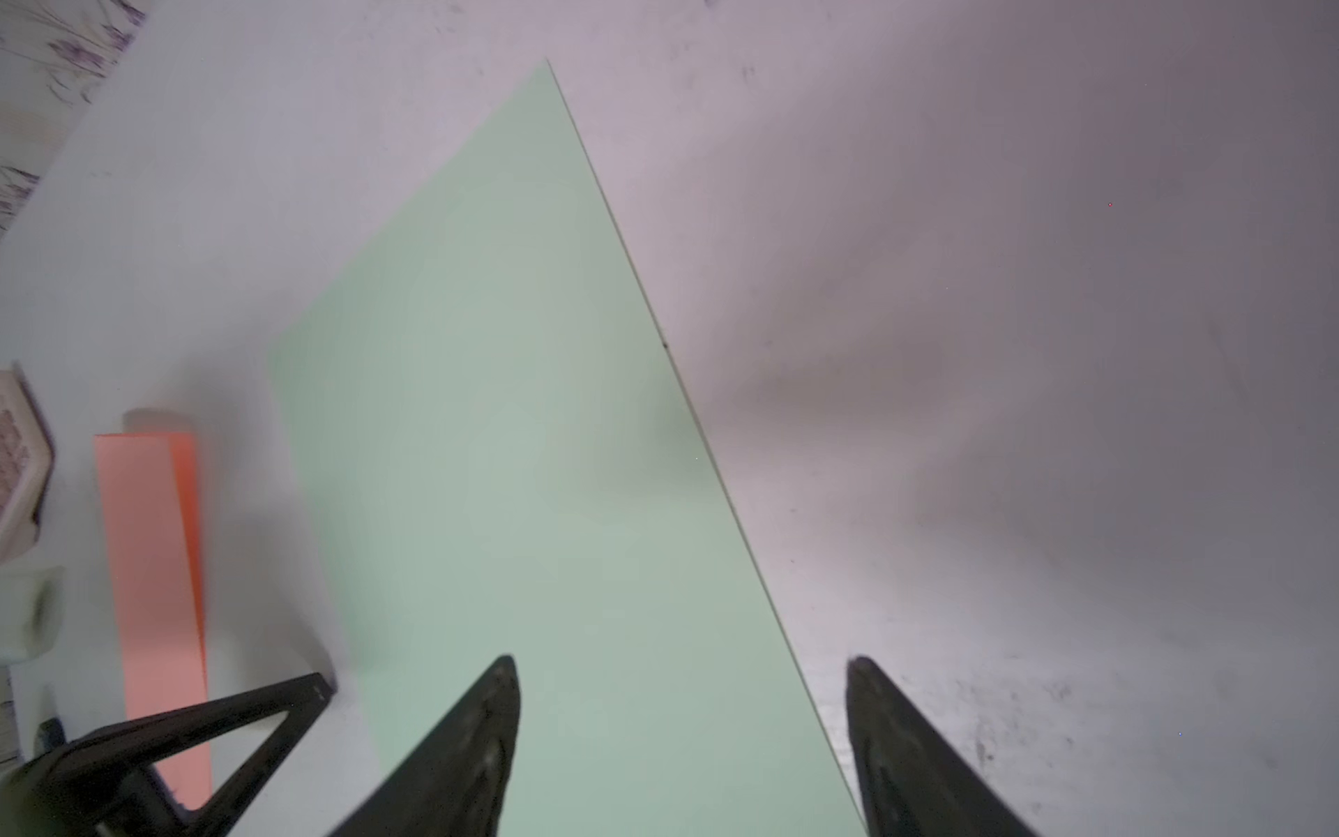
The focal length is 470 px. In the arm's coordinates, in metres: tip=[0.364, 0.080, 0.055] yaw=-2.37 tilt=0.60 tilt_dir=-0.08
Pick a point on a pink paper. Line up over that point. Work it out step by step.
Pink paper: pixel (137, 472)
Spot straight below the gripper: (748, 589)
Offset right in the image ≈ -0.399 m
Offset up in the image ≈ 0.010 m
Image right, in the arm's axes = (cos(yaw), sin(yaw)) = (cos(-2.37), sin(-2.37)) = (-0.717, -0.697)
Image up, in the arm's axes = (-sin(yaw), cos(yaw)) = (0.697, -0.717)
Move = offset right × image right + offset up × image up = -0.399 × (-0.717, -0.697) + 0.010 × (0.697, -0.717) = (0.293, 0.271) m
Goal = tip + move = (0.364, 0.080) + (0.293, 0.271) = (0.657, 0.351) m
Distance to move = √(0.293² + 0.271²) = 0.399 m
Lined up to begin with (within 0.02 m)? 0.399 ≥ 0.02, so no
